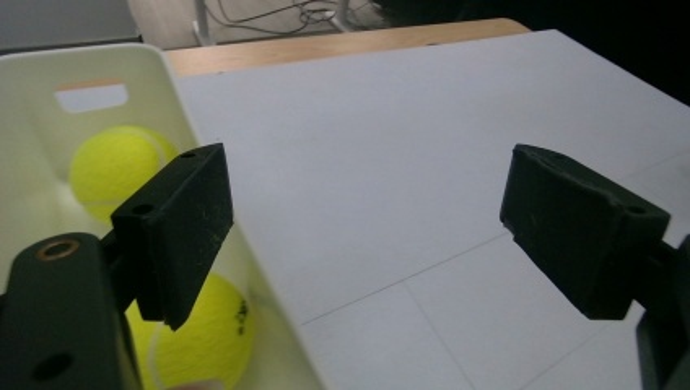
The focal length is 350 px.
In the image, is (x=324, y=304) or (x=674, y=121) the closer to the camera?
(x=324, y=304)

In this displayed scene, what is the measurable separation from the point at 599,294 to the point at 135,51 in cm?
27.6

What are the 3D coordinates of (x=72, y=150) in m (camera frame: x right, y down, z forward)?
(-0.196, -0.032, 0.252)

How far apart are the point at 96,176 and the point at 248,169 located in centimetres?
11.7

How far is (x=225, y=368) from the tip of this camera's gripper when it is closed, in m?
0.114

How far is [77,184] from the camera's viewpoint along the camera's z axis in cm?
21.0

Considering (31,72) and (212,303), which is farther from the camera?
(31,72)

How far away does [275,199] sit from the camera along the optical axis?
287 mm

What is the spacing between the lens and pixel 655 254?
69 mm

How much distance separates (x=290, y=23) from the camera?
207.5 centimetres

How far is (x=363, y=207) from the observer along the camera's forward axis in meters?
0.295

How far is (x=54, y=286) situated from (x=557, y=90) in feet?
1.872

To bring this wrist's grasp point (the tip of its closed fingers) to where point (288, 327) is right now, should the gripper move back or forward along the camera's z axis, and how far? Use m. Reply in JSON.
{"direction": "forward", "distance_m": 0.025}

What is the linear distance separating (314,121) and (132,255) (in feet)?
1.003

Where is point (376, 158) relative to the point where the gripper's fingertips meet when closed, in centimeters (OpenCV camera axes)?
(2.6, -3.0, 23.0)

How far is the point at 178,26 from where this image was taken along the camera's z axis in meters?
1.856

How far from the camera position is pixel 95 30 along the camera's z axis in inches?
59.11

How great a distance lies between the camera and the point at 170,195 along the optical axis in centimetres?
7.4

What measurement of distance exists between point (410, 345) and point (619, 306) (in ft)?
0.547

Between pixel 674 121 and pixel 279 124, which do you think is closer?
pixel 279 124

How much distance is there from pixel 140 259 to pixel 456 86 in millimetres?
448

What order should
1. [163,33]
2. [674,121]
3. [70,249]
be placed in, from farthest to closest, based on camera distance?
[163,33]
[674,121]
[70,249]

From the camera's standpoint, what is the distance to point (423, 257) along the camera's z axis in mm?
270

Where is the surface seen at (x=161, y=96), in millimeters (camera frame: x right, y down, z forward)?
(-128, -69, 247)

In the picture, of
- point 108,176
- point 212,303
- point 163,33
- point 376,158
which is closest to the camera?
point 212,303

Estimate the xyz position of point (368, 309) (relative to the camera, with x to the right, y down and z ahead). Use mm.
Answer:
(16, 77, 236)

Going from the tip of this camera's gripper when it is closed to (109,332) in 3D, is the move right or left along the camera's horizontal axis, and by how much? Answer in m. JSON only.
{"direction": "left", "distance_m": 0.038}
